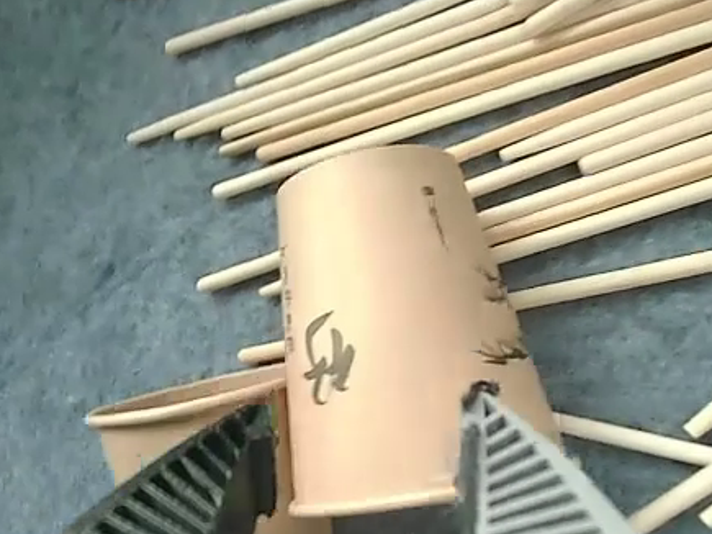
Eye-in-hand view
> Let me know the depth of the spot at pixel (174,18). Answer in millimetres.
About 290 millimetres from the camera.
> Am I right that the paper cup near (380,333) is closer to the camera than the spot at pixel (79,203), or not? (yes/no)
yes
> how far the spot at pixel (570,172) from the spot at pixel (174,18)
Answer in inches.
Straight line: 6.5 inches.
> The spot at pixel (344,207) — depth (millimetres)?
The spot at pixel (344,207) sits about 191 millimetres away.
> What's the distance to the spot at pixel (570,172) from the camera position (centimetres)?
About 22.5 centimetres from the camera.
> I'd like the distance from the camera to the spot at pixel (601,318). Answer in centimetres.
21.8 centimetres, roughly.
